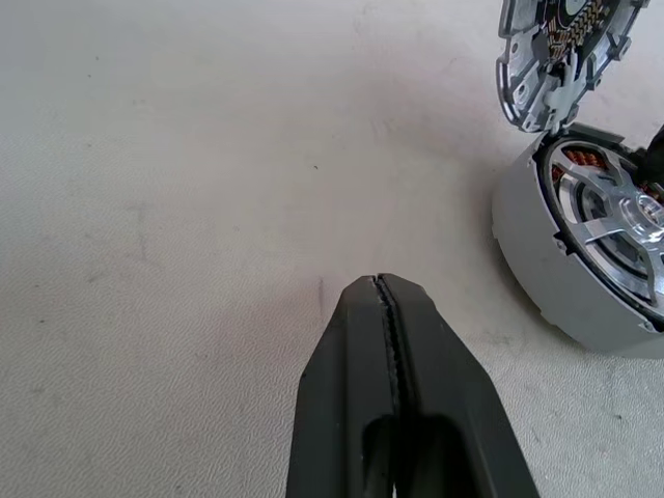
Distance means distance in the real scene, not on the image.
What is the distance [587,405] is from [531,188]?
0.07 metres

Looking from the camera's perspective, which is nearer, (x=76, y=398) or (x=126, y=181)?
(x=76, y=398)

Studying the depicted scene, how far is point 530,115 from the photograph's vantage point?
0.479 feet

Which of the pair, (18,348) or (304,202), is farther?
(304,202)

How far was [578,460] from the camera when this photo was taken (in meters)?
0.12

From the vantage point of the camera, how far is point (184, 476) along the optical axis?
0.304ft

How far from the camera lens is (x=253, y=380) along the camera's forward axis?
0.353 feet

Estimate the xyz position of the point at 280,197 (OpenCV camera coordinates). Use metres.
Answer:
(-0.018, -0.019, 0.141)

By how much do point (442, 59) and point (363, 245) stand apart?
14.2cm

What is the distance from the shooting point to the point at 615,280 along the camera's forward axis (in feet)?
0.41

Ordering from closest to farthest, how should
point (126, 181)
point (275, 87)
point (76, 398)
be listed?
point (76, 398)
point (126, 181)
point (275, 87)

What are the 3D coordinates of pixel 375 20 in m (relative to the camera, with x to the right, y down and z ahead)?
(0.024, -0.129, 0.225)

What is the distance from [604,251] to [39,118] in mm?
195

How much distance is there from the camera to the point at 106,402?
0.10 m

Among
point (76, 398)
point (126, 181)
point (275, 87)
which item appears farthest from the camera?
point (275, 87)

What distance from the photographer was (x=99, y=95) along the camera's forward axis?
0.493 feet

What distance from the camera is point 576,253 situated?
12.9 cm

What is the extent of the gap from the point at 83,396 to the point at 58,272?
0.121 ft

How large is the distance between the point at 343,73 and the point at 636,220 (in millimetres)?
135

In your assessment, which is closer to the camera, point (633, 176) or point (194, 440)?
point (194, 440)

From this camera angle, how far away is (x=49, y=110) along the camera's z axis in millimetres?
141

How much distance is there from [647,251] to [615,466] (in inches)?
2.66

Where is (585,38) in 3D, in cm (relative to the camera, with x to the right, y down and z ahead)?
(8.5, -7.1, 13.5)
